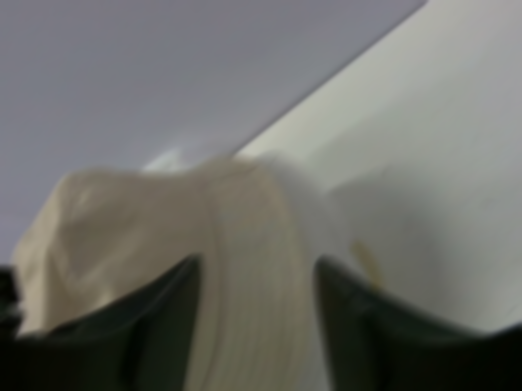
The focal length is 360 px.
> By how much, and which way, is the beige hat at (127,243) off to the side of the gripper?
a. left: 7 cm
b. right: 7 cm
a.
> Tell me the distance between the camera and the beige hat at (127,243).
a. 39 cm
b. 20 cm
b.
